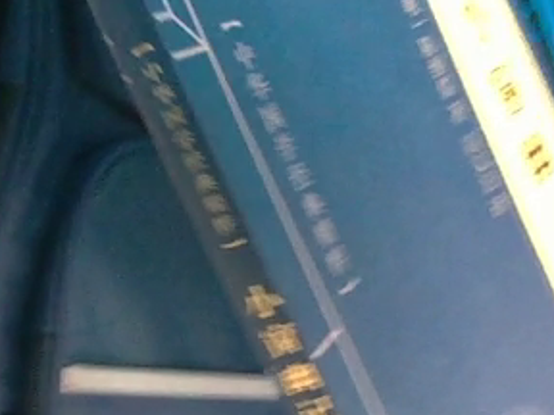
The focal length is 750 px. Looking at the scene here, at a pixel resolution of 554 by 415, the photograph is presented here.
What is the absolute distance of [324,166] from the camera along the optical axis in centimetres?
13.6

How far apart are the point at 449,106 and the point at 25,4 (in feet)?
0.660

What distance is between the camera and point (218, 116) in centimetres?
12.4

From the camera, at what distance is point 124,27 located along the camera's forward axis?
0.399 ft

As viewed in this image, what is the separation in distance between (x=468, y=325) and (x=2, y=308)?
0.645 ft

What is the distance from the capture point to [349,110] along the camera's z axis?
5.64 inches

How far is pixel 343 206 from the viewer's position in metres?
0.137

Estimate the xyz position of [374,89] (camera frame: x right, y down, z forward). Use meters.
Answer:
(0.020, -0.023, 0.150)

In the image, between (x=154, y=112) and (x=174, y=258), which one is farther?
(x=174, y=258)

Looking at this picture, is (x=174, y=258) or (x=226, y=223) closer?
(x=226, y=223)

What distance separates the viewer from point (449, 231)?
0.155 metres

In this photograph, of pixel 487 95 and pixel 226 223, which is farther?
pixel 487 95

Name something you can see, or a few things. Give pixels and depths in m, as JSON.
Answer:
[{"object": "pale yellow rectangular label", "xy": [501, 116], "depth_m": 0.179}, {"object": "thin blue paperback book", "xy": [395, 269], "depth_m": 0.142}]

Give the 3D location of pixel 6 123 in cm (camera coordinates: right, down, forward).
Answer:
(-10.1, -3.0, 29.7)

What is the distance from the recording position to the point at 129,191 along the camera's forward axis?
31.1 cm

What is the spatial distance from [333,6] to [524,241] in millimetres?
70

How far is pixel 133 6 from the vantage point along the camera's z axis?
4.73 inches

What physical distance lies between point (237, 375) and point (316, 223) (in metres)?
0.234
